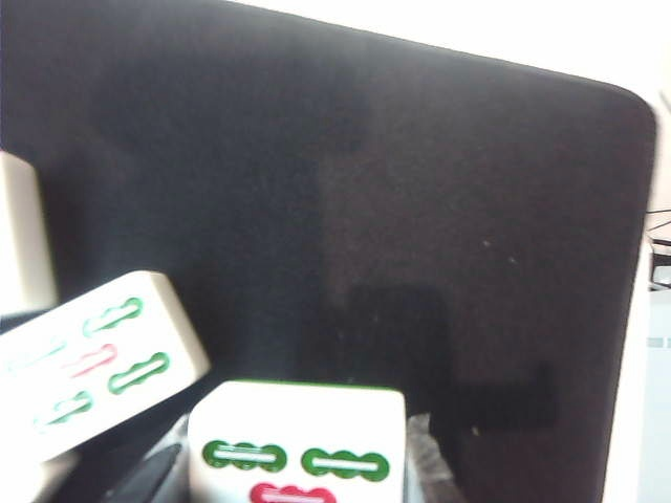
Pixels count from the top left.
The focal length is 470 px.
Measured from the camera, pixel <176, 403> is 0.144 metres away.
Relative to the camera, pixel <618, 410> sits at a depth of 0.155 metres.
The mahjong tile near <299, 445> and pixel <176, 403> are 0.065 metres apart.
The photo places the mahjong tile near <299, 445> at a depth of 0.094 metres.
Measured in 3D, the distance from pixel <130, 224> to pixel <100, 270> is 0.017 metres.
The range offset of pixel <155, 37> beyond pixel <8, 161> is 0.027 metres.
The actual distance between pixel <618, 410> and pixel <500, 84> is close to 0.115 metres.
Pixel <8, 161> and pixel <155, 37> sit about 0.061 metres from each other.
